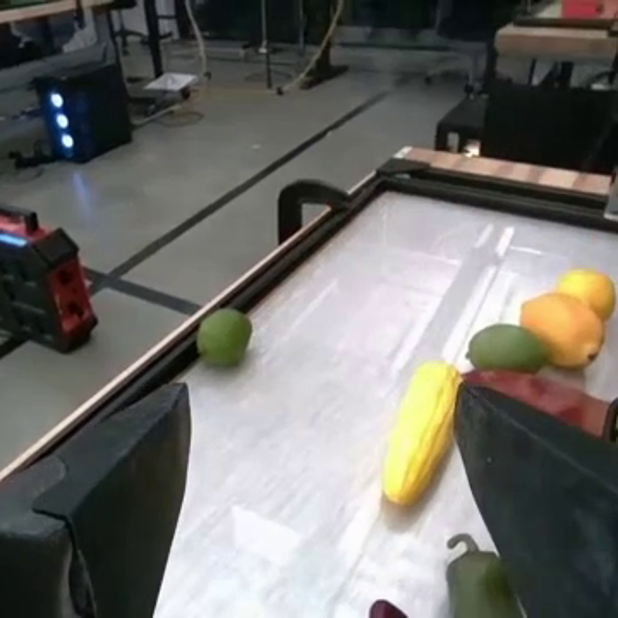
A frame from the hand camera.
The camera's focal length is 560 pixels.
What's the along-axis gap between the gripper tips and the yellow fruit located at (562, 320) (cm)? Around 32.6 cm to go.
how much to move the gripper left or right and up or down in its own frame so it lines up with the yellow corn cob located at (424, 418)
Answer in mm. You'd move 96 mm right and 145 mm down.
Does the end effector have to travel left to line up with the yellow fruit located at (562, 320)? Nope
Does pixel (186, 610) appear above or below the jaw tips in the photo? Pixel (186, 610) appears below the jaw tips in the photo.
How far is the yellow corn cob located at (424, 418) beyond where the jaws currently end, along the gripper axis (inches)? Approximately 9.6 in.
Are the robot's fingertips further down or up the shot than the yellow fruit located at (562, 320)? The robot's fingertips are further down in the shot.
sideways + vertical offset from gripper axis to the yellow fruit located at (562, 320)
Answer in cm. It's 22.5 cm right and 10.3 cm down in the gripper's frame.
